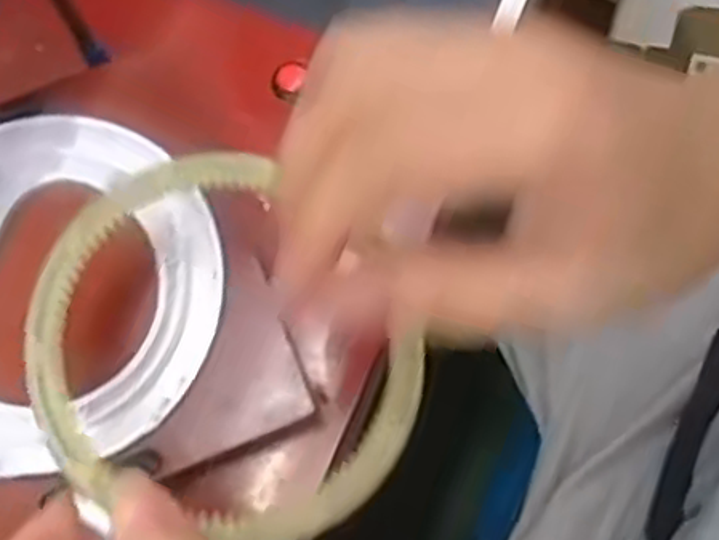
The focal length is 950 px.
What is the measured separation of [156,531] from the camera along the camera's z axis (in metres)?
0.270

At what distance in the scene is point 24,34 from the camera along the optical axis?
0.419 m

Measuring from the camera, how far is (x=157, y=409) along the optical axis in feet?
1.133

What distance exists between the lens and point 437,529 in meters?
0.785

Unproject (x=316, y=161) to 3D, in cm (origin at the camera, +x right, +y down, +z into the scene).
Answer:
(-1.1, -2.7, 23.3)

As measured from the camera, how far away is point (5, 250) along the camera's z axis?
36.0cm

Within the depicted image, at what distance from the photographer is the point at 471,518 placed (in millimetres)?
789

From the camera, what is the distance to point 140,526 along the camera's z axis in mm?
270

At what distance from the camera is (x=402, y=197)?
23.5cm

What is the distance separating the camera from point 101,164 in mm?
365
